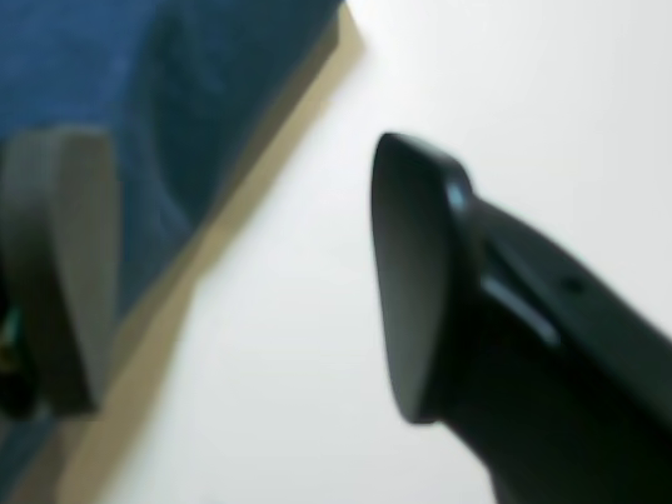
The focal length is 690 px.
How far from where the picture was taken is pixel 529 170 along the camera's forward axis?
0.23 metres

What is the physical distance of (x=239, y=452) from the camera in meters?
0.19

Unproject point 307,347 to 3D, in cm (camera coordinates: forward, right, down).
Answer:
(20.4, -0.9, 2.8)

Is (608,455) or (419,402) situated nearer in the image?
(608,455)

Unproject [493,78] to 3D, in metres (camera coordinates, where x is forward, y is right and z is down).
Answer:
(0.234, 0.051, -0.058)

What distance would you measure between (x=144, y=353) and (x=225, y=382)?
0.082 ft

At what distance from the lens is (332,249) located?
0.696ft

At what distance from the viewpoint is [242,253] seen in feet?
0.68

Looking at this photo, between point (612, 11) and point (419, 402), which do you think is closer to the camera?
point (419, 402)

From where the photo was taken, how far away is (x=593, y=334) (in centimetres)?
7.1

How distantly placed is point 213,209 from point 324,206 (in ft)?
0.11

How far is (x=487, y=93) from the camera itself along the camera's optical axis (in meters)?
0.23

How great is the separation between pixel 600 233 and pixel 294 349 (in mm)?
103

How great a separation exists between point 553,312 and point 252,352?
0.14m

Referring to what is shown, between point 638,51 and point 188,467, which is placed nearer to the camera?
point 188,467

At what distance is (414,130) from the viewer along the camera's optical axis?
22.5 centimetres

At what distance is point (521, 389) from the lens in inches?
3.13

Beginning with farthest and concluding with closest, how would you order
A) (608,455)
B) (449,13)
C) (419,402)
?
(449,13)
(419,402)
(608,455)

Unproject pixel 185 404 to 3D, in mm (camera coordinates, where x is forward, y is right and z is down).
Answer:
(193, -43, 44)

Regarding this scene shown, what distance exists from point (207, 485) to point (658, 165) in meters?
0.17

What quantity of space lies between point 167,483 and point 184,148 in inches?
3.64

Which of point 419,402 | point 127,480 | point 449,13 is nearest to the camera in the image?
point 419,402

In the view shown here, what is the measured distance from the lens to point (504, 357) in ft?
0.27
